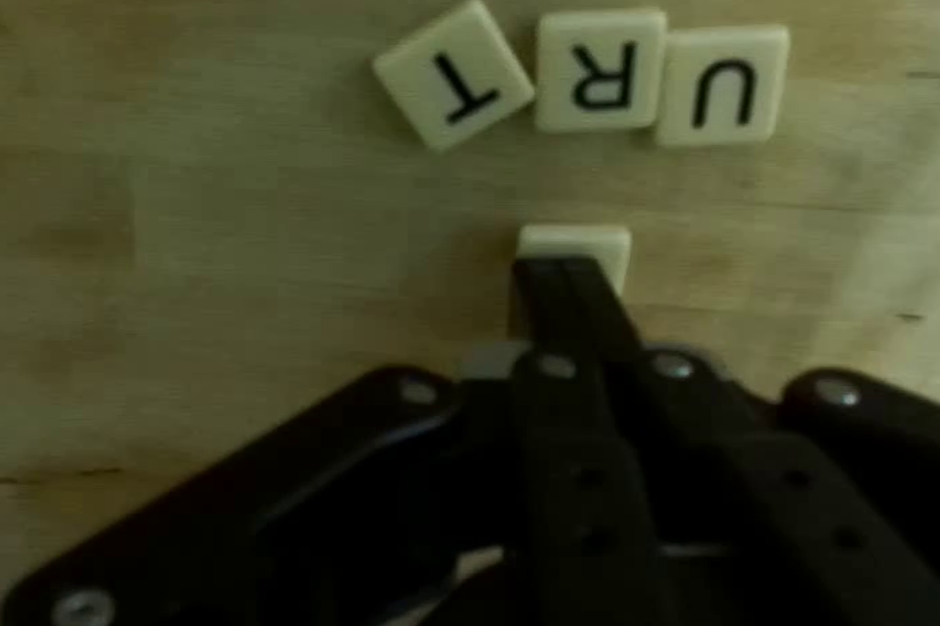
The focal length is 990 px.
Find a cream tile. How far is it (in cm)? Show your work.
Pixel: (589, 239)
Edges: (518, 241), (631, 263)
Size in the image = √((631 − 518)² + (263 − 241)²) = 115 px
Real size ≈ 2.1 cm
Distance from the camera = focal length × real size / size in the image = 990 × 2.1 / 115 = 18.1 cm
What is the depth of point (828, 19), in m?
0.150
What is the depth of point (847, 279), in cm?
17.8
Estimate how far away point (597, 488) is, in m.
0.095
